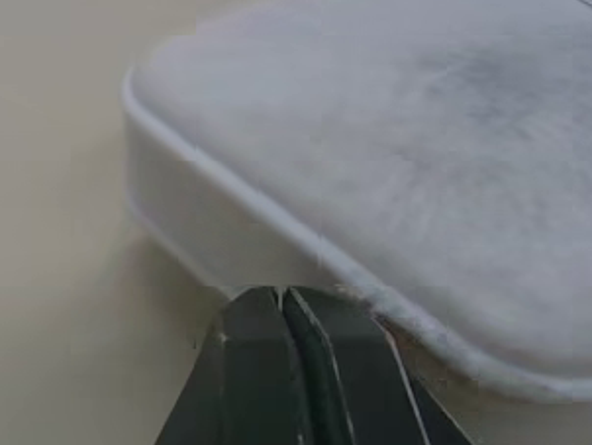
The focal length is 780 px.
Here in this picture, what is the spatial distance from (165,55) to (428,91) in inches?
1.58

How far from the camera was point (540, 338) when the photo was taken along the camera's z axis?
0.290 ft

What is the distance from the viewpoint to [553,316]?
0.297 feet

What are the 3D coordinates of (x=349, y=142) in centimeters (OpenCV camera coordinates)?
(0.7, -1.1, 10.8)

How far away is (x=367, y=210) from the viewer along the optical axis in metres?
0.10

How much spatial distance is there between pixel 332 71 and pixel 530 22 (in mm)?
37

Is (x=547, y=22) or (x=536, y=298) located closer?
(x=536, y=298)

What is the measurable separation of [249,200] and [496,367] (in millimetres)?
37

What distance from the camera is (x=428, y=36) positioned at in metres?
0.13

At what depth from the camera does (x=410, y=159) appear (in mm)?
107

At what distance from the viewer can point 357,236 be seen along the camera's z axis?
9.7cm

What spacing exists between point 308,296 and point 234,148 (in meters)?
0.03

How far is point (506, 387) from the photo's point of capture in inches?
3.45

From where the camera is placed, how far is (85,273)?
0.14 metres

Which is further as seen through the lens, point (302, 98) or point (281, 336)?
point (302, 98)

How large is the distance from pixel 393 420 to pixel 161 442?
0.02 meters

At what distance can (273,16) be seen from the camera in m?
0.13

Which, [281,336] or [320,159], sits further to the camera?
[320,159]

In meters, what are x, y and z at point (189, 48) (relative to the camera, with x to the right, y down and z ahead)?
(-0.017, -0.028, 0.122)

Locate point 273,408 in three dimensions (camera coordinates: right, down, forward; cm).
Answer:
(-0.2, 1.6, 6.5)

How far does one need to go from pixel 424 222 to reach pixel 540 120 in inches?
1.15
